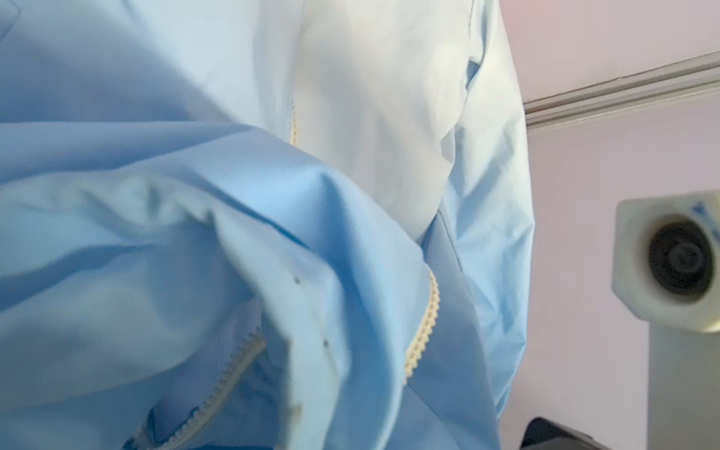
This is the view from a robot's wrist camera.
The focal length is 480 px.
Prompt: Range to point x=456, y=148?
[1] 325 mm
[2] 524 mm
Response: 1

Prompt: ok so point x=335, y=81 and point x=459, y=34, which one is further away from the camera in this shot
[1] point x=335, y=81
[2] point x=459, y=34
Response: 2

Prompt: What's the depth of point x=371, y=102 in this frame?
[1] 178 mm
[2] 276 mm
Response: 2

Prompt: For this image, is the camera closer to point x=431, y=81 or not, when compared with point x=519, y=186?
[1] Yes
[2] No
Response: 1

Prompt: From the camera, how far is point x=436, y=109?
[1] 651 mm
[2] 299 mm
Response: 2

